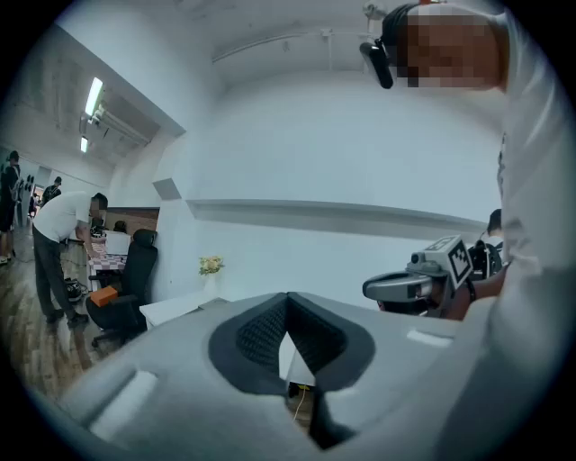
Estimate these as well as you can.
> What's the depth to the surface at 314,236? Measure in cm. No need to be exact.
about 86 centimeters
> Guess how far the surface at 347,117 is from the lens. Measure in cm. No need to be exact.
about 75 centimeters
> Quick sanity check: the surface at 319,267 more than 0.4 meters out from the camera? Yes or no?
yes
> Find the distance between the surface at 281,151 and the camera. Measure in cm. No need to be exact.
about 84 centimeters
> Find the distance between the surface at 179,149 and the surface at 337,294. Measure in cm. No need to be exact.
about 175 centimeters
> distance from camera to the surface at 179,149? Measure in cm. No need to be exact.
about 94 centimeters
